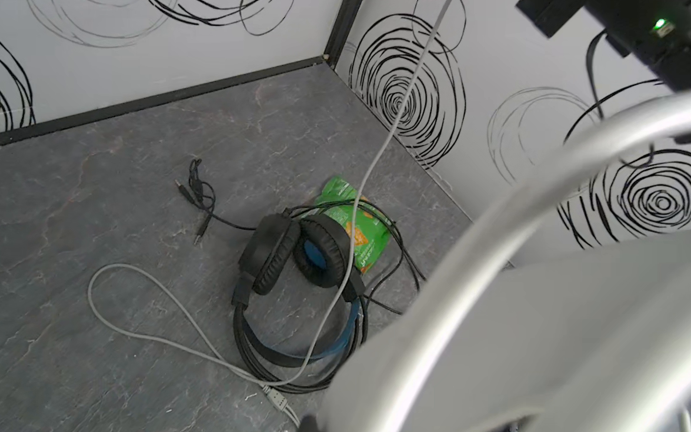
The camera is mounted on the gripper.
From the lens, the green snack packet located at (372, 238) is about 64.1 cm away.
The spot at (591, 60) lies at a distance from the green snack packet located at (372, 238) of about 43.0 cm.
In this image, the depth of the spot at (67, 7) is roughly 50.8 cm.
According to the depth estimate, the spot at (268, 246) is 49.2 cm from the camera.
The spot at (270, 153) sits 69.8 cm from the camera.
